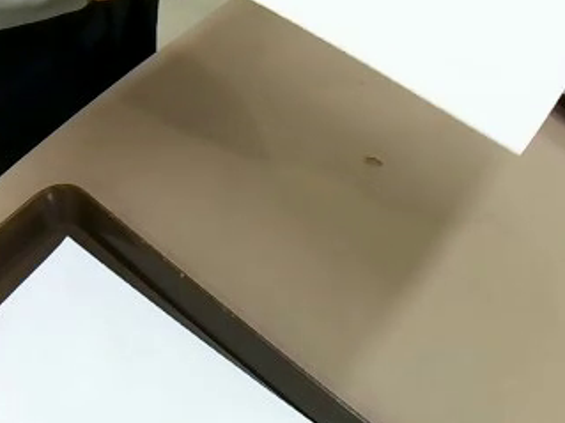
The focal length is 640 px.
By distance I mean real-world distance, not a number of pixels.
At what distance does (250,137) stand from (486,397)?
308 mm

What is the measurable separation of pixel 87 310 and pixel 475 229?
345 mm

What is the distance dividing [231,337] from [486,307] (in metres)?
0.22

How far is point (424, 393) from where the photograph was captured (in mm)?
474

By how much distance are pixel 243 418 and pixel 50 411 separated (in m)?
0.14

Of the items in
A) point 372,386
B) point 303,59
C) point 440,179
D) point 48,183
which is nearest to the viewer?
point 372,386

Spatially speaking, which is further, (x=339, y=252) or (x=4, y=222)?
(x=339, y=252)

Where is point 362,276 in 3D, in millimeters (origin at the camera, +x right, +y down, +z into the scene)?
(66, 53, 522)

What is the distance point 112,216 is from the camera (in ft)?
1.60

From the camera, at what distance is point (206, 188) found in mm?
549

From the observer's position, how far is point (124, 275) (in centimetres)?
48.9

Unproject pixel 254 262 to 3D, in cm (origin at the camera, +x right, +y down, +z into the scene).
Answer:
(-2.3, 4.1, 51.7)

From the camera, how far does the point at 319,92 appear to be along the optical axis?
0.63 meters

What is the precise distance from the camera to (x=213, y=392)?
1.478 ft

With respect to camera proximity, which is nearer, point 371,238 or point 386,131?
point 371,238

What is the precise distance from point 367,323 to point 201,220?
162 millimetres

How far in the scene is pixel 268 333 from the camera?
48.5 cm

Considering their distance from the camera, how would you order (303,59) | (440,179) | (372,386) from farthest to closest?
(303,59), (440,179), (372,386)

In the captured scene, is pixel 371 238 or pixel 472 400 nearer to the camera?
pixel 472 400

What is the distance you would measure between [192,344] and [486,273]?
26.3 centimetres

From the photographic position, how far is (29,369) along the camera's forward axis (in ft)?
1.44

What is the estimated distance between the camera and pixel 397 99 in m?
0.64

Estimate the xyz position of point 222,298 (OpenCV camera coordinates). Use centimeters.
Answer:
(-4.7, 6.7, 49.5)
